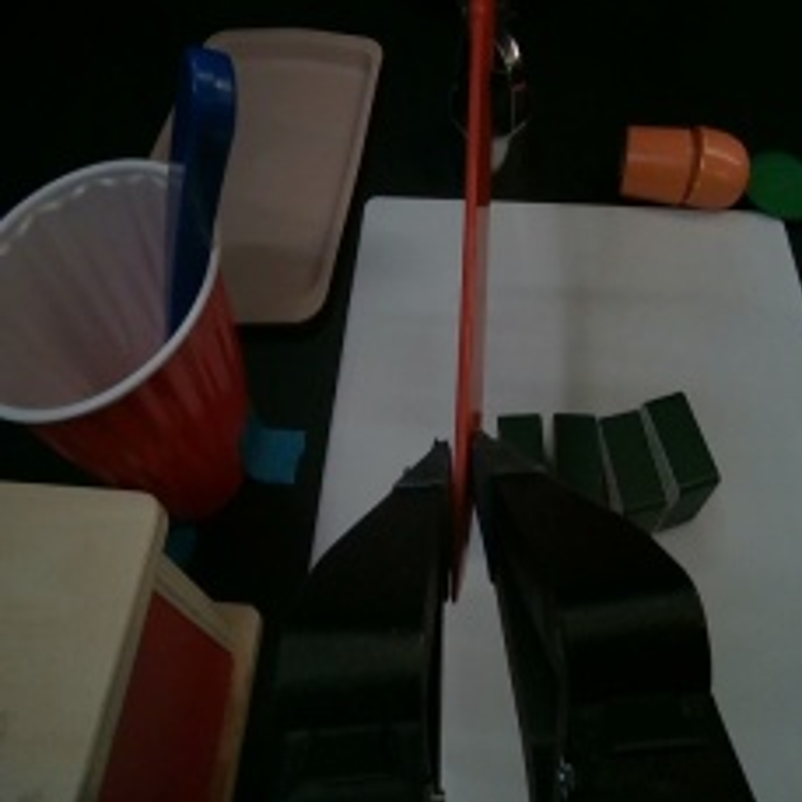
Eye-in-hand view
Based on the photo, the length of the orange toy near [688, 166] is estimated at 74 mm.
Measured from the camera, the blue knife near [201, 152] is 173 mm away.
